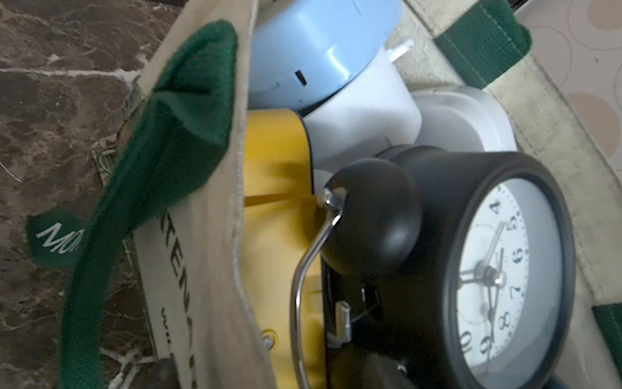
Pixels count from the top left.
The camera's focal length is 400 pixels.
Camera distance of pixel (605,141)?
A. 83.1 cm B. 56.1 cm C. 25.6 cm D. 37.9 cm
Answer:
B
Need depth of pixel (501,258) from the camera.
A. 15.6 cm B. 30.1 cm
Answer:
A
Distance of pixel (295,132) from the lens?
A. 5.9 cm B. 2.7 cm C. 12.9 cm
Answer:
C
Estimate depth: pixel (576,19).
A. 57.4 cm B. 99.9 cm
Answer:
A
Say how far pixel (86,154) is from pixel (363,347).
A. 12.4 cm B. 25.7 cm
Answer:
B
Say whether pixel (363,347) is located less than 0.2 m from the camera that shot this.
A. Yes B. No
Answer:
A
